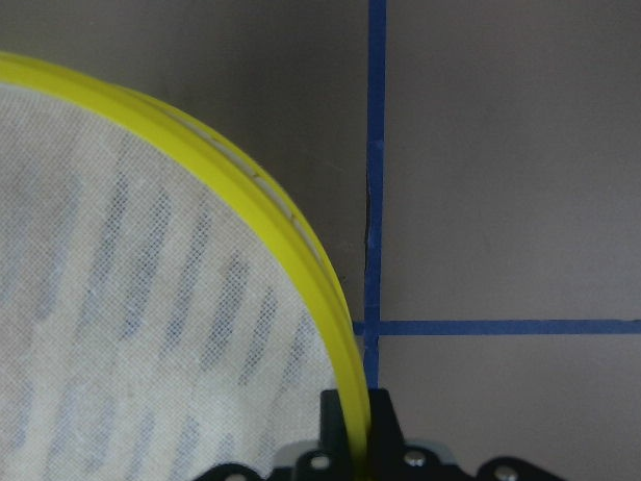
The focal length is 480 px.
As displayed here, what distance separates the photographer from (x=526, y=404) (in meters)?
0.32

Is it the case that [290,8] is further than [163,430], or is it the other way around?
[290,8]

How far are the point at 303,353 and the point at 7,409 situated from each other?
0.11 m

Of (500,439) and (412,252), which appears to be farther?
(500,439)

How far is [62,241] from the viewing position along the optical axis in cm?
15.1

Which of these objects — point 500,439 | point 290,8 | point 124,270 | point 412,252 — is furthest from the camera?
point 500,439

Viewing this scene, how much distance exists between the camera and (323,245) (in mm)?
298

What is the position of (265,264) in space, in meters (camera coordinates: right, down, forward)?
(-0.017, 0.008, 0.148)

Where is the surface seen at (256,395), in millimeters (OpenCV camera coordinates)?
(-21, 52, 161)

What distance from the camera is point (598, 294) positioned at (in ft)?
1.00

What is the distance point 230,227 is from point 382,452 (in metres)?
0.08

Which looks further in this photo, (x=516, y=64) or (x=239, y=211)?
(x=516, y=64)

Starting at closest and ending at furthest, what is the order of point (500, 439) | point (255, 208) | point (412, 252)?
point (255, 208)
point (412, 252)
point (500, 439)

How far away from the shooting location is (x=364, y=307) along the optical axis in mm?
306

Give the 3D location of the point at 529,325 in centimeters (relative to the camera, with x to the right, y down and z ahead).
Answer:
(13.4, 5.5, 30.9)

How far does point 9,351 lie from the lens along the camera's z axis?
0.531 feet

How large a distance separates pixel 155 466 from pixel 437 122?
227 millimetres

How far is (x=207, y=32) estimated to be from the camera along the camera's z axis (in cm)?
27.3

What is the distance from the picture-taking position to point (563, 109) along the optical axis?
0.28m

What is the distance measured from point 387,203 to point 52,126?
0.643ft

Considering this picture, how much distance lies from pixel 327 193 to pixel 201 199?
0.506 feet

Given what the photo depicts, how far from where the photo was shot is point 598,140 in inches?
11.26

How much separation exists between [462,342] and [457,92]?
0.512ft
